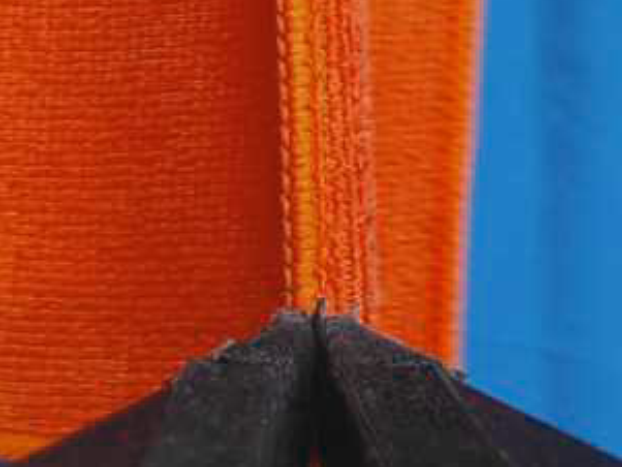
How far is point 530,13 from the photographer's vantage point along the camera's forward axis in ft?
0.787

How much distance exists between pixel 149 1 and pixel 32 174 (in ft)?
0.104

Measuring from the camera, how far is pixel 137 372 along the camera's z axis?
19.0 cm

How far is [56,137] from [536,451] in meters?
0.120

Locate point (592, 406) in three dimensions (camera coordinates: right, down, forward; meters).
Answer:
(0.048, 0.029, 0.224)

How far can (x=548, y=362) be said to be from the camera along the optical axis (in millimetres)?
224

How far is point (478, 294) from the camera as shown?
0.225 metres

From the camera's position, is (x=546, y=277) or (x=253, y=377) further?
(x=546, y=277)

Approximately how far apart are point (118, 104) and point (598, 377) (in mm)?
94

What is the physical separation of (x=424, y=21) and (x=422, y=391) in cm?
11.6

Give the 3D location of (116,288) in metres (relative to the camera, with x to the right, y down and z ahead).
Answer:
(-0.029, 0.008, 0.193)

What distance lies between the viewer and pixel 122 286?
0.193 metres

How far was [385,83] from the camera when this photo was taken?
0.214m

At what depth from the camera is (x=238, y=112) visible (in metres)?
0.196

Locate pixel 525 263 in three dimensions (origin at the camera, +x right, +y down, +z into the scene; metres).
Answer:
(0.037, 0.005, 0.228)

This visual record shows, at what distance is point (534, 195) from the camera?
0.231 metres

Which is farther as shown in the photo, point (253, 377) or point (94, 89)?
point (94, 89)

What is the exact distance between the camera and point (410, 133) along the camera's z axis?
8.43 inches
